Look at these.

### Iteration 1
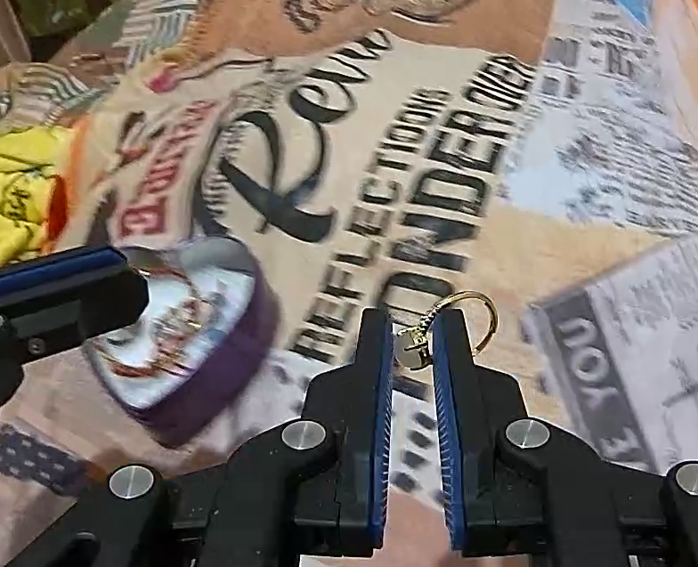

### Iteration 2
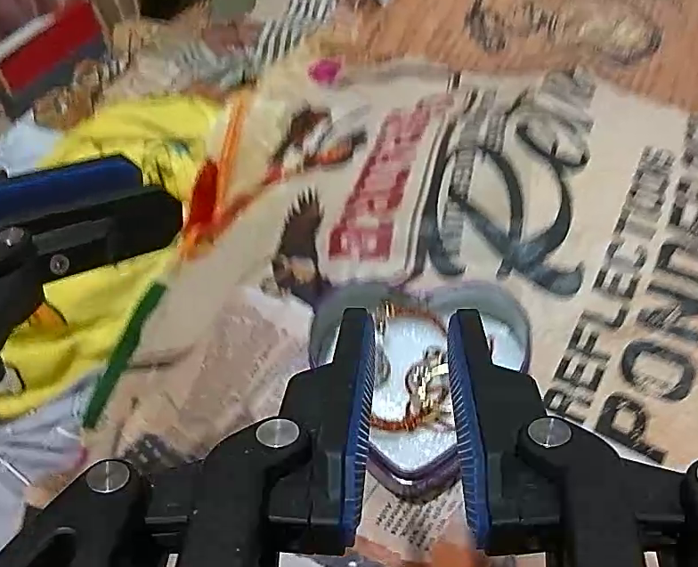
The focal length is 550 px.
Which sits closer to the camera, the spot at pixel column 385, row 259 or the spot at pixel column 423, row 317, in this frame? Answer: the spot at pixel column 423, row 317
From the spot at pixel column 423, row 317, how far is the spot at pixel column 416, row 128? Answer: 0.172 meters
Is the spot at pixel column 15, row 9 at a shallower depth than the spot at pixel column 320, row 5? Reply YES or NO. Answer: NO
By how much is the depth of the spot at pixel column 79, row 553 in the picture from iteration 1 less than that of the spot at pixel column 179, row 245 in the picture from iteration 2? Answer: 0.435 meters
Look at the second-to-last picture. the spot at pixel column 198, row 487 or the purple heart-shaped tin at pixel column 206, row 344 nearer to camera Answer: the spot at pixel column 198, row 487
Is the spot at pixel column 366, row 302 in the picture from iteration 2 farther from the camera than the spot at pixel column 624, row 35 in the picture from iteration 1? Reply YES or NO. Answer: NO
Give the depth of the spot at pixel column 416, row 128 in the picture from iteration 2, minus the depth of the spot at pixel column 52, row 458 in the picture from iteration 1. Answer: 0.135 meters
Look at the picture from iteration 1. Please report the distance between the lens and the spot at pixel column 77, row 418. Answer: 0.255 meters
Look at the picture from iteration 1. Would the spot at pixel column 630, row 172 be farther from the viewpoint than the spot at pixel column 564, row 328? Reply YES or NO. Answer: YES
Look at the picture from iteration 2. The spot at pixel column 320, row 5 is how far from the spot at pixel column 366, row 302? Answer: 0.881 meters
